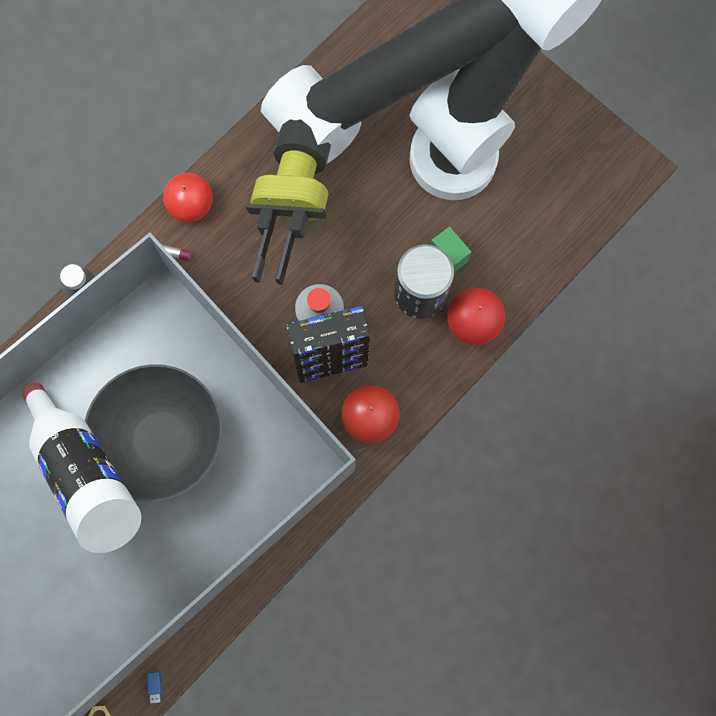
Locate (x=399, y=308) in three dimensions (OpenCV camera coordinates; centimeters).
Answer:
(5.8, -6.9, 146.7)

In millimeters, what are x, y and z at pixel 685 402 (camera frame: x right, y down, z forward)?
(699, 94, 2232)

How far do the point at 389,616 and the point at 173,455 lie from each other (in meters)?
0.875

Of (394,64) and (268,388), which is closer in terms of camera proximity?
(394,64)

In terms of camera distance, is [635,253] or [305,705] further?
[635,253]

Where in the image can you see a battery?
(178, 253)

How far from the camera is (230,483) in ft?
4.615

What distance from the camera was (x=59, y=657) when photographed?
4.443 ft

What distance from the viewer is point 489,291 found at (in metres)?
1.415

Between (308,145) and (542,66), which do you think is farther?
(542,66)

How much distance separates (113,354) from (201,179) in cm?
27.2

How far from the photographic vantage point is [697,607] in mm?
2136

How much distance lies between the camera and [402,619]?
2.125m

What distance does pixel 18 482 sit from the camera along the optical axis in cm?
140.4

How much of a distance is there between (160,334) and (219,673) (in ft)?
3.045

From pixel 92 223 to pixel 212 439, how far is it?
1.081 meters

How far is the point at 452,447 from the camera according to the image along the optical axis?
220.5cm

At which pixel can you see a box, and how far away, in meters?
(330, 344), 1.278 meters

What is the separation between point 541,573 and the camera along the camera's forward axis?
214.8 centimetres
